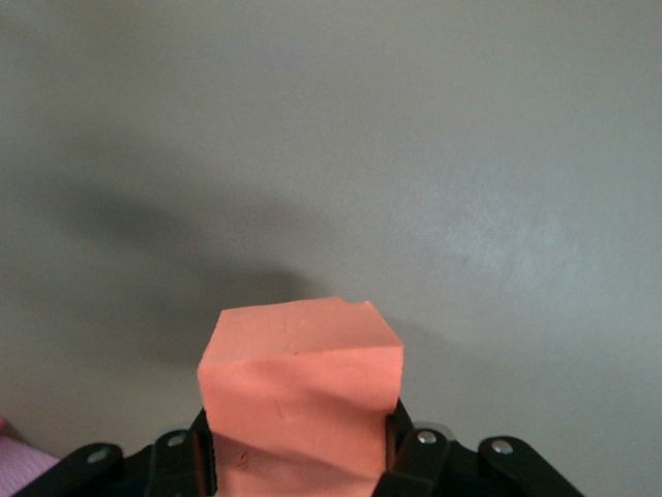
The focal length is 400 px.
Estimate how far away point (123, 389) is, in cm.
23.2
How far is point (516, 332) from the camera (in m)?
0.239
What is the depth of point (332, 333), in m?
0.130
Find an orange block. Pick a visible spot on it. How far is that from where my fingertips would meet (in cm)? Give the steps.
Where the fingertips would meet: pixel (306, 396), depth ~ 16.4 cm
Orange block: pixel (300, 377), depth ~ 11.6 cm
Ahead = object depth - fingertip depth = 11.6 - 16.4 = -4.8 cm
Right of the fingertips ~ 0.1 cm
Down from the fingertips ~ -2.3 cm
Total distance = sqrt(ahead**2 + right**2 + down**2) = sqrt((-4.8)**2 + 0.1**2 + (-2.3)**2) = 5.3 cm
